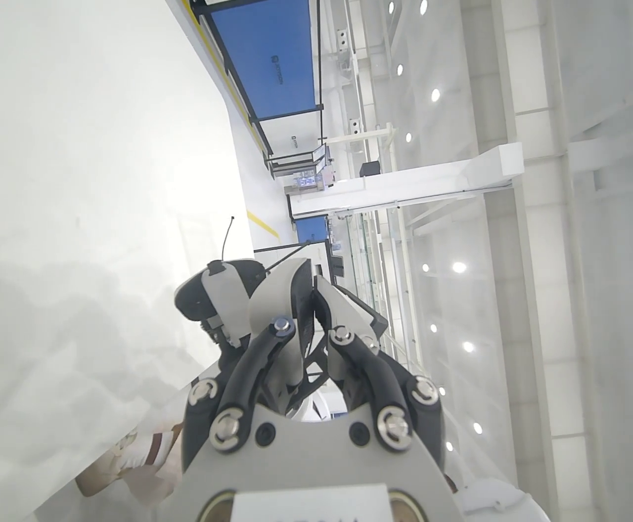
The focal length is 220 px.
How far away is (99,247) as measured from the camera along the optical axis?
18.8 centimetres

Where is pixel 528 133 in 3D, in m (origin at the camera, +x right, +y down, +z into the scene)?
(2.541, -1.580, 2.584)

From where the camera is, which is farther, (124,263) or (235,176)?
(235,176)

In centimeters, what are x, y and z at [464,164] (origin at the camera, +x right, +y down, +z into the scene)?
(198.3, -134.7, 286.3)

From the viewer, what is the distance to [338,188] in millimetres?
3164

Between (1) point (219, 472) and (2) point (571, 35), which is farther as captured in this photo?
(2) point (571, 35)

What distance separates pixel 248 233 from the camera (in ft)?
1.761

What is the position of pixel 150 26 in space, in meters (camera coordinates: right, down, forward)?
(-0.212, -0.317, 0.291)

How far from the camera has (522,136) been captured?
259.1 centimetres

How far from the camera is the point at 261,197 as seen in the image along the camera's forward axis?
7.528 feet

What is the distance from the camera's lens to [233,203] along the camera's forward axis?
487 mm

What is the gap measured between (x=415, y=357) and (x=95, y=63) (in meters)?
5.015

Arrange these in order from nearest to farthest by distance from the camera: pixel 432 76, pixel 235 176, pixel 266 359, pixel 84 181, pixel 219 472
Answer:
pixel 219 472 < pixel 266 359 < pixel 84 181 < pixel 235 176 < pixel 432 76

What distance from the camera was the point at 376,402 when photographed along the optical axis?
63 millimetres

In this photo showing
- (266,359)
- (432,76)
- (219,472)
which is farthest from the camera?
(432,76)

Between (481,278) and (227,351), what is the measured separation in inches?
152.04

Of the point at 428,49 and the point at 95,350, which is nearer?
the point at 95,350

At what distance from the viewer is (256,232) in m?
1.950

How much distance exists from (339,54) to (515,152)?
3462 millimetres

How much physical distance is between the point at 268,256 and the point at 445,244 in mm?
3504

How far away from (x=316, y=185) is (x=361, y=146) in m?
1.759

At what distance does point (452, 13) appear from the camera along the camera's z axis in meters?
3.069

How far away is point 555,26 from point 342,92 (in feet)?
9.143
